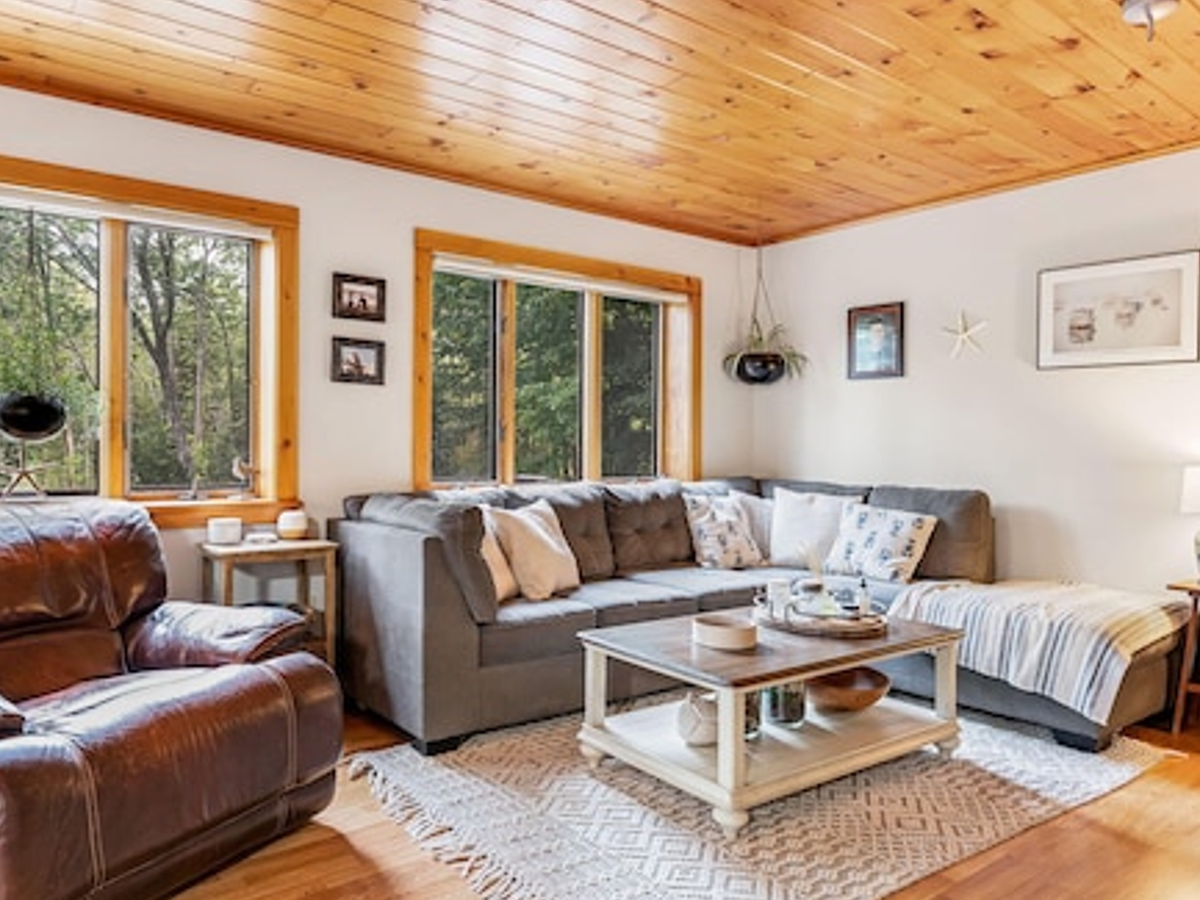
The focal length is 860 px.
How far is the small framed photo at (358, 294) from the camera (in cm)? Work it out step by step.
Edges: (331, 297), (386, 297)
Physical size: about 25.1 cm
Size in the image = 386 - 331 = 55 px
Distance = focal length * physical size / size in the image = 860 * 25.1 / 55 = 392.5 cm
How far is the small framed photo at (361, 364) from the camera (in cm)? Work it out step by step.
Edges: (331, 360), (386, 360)
Physical size: about 25.1 cm
Size in the image = 386 - 331 = 55 px
Distance = focal length * physical size / size in the image = 860 * 25.1 / 55 = 392.5 cm
